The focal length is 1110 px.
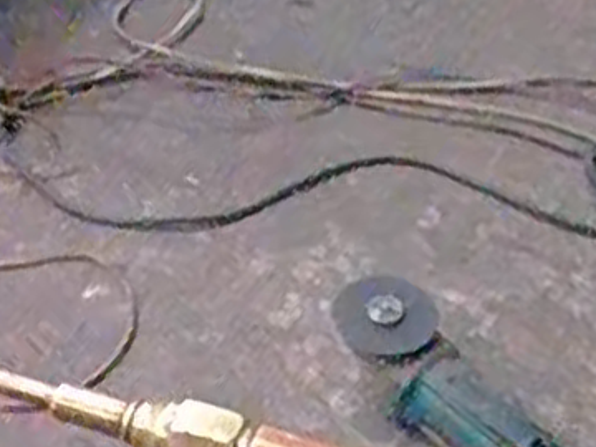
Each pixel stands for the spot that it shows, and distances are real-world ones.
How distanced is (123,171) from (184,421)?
2.825 feet

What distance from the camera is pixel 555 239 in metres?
1.14

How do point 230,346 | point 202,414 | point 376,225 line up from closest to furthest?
point 202,414
point 230,346
point 376,225

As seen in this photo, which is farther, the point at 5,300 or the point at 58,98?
the point at 58,98

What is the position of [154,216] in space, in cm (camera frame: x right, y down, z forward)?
(-15.4, -0.8, 118.2)

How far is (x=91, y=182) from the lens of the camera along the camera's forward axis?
1202mm

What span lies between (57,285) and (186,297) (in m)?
0.13

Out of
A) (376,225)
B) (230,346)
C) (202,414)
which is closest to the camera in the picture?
(202,414)

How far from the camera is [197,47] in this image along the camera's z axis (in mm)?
1337

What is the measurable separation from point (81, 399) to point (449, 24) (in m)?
1.27

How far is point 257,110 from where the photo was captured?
4.185ft

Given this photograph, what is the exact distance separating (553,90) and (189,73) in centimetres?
42.0

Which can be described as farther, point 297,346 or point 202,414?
point 297,346

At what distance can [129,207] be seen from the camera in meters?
1.19

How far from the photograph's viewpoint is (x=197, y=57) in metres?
1.33

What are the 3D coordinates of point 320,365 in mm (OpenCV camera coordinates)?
(20, 132, 1037)

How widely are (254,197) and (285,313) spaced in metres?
0.17

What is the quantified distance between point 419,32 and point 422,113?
0.35m

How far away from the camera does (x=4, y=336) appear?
1066 mm

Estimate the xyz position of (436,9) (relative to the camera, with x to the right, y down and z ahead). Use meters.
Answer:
(0.189, -0.295, 1.543)

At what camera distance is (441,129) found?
1.24 meters

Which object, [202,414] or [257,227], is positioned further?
[257,227]

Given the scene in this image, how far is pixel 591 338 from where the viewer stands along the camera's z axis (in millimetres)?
1056
